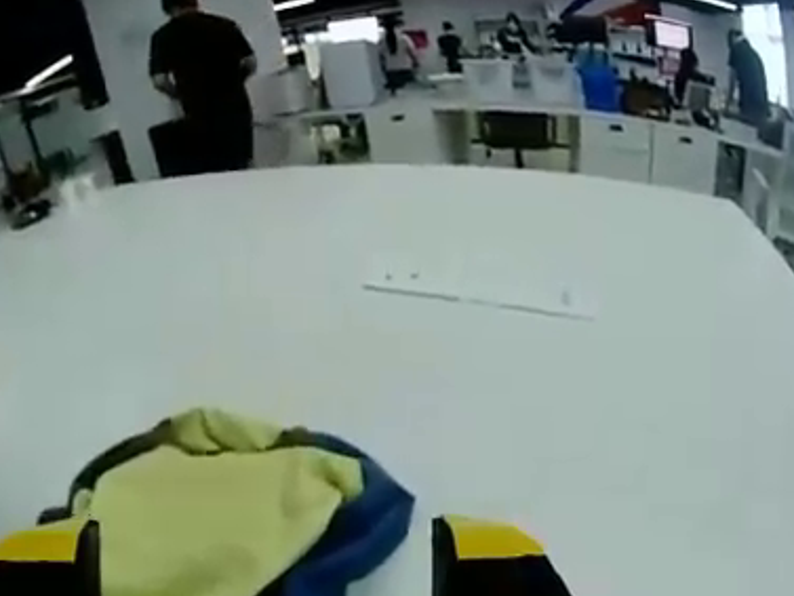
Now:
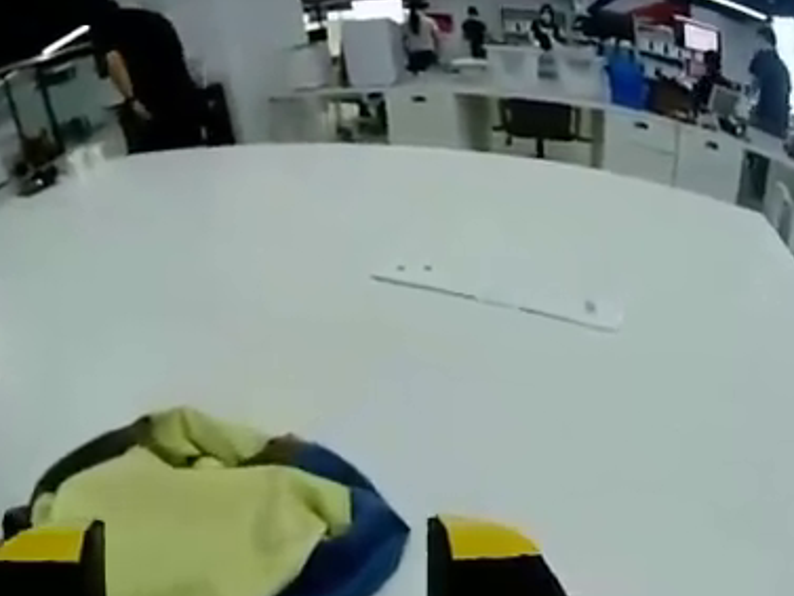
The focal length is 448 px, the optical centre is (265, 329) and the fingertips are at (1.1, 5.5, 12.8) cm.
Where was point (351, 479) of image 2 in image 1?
[359, 455]
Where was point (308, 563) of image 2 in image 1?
[330, 525]
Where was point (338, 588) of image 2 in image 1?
[358, 543]
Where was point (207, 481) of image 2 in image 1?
[233, 463]
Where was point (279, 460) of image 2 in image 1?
[295, 443]
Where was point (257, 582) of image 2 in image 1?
[287, 543]
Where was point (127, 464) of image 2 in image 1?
[155, 458]
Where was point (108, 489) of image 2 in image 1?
[141, 479]
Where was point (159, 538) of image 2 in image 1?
[193, 515]
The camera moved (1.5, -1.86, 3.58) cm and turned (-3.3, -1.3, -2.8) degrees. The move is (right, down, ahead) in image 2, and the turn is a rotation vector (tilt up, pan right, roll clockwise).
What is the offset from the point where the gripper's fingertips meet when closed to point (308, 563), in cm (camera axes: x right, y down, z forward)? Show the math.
Match in image 1: (330, 525)
Lens distortion: too large to triangulate
Depth ≈ 19.9 cm
Right of the camera ≈ 2.1 cm
Down from the camera ≈ 11.5 cm
From the fingertips = (right, down, depth) - fingertips = (2.1, 11.5, 19.9) - (1.1, 5.5, 12.8) = (1.0, 6.0, 7.1) cm
Would the fingertips close on that exact spot? no
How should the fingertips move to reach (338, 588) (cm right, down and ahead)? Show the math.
Match in image 1: (358, 543)
Lens distortion: too large to triangulate
Depth ≈ 18.3 cm
Right of the camera ≈ 3.4 cm
Down from the camera ≈ 12.2 cm
From the fingertips = (right, down, depth) - fingertips = (3.4, 12.2, 18.3) - (1.1, 5.5, 12.8) = (2.3, 6.7, 5.5) cm
Would the fingertips close on that exact spot? no
